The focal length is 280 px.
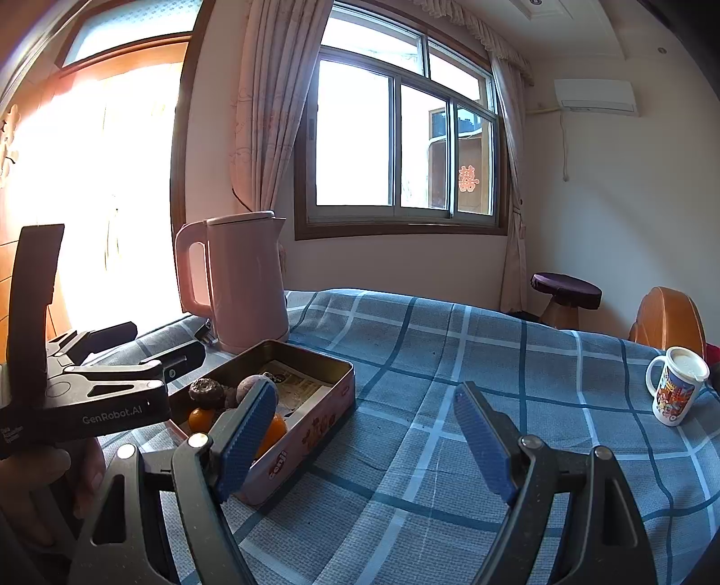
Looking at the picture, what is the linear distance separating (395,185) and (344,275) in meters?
0.62

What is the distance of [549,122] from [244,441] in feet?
9.61

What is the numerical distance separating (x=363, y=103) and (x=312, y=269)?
3.253 ft

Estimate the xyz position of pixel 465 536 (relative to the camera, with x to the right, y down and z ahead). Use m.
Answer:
(0.083, 0.182, 0.155)

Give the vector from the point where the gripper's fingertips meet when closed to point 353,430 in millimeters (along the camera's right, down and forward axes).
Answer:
(-11, 96, 156)

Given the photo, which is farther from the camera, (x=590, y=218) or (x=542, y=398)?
(x=590, y=218)

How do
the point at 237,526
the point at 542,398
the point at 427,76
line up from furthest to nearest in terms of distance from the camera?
the point at 427,76 → the point at 542,398 → the point at 237,526

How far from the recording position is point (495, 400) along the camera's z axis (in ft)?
1.07

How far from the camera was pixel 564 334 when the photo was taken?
14.79 inches

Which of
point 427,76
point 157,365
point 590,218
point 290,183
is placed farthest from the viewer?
point 590,218

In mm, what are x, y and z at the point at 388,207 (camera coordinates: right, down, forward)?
(144, -581, 1489)

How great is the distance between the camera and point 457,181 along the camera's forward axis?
171.9 cm

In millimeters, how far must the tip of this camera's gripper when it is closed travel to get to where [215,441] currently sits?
74

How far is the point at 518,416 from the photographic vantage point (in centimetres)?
29.0

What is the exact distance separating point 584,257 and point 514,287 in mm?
745

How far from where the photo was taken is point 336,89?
1.11 m

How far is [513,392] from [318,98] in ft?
4.74

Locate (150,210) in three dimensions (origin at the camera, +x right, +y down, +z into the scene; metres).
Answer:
(-0.879, -0.414, 0.841)

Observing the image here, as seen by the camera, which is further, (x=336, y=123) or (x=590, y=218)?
(x=590, y=218)

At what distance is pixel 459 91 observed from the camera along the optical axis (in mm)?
1593

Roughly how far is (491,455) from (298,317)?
507mm

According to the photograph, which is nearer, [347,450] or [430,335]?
[347,450]

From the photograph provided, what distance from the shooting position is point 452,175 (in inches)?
66.51

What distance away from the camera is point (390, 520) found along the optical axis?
17.8 centimetres

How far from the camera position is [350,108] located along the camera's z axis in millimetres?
1200

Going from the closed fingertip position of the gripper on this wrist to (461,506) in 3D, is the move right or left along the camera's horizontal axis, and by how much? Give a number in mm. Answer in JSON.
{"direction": "right", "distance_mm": 85}

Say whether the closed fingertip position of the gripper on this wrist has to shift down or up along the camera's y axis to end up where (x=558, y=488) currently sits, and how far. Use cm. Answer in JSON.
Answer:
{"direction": "down", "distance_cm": 1.9}
